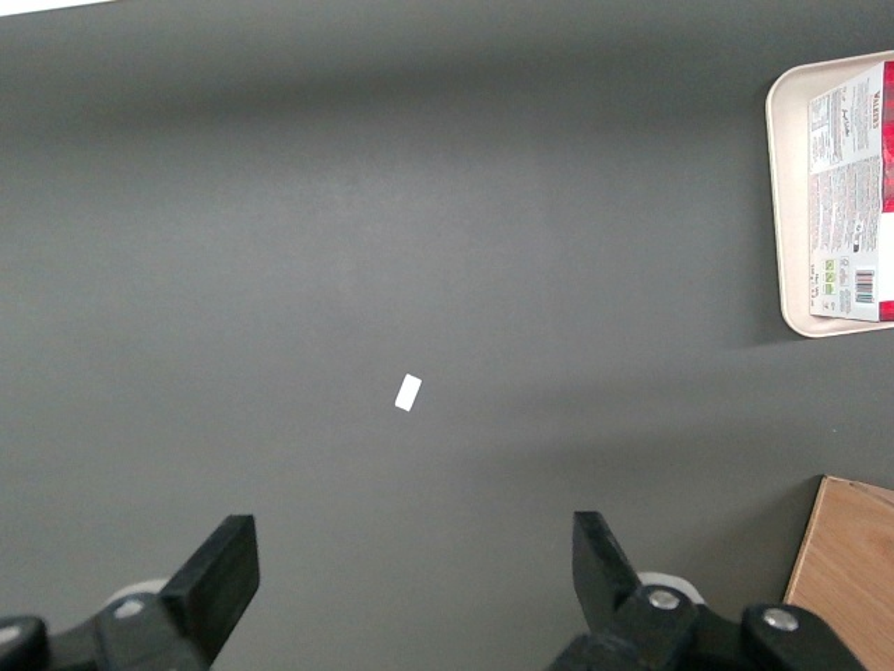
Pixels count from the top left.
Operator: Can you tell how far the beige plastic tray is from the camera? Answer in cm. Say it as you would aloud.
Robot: Fifty-two centimetres
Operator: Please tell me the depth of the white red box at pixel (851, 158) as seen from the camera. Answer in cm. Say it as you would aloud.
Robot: Forty-six centimetres
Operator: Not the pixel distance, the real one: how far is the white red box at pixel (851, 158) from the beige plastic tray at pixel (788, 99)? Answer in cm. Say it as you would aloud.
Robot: Ten centimetres
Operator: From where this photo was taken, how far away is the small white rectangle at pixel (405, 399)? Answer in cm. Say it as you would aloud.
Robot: Fifty-eight centimetres
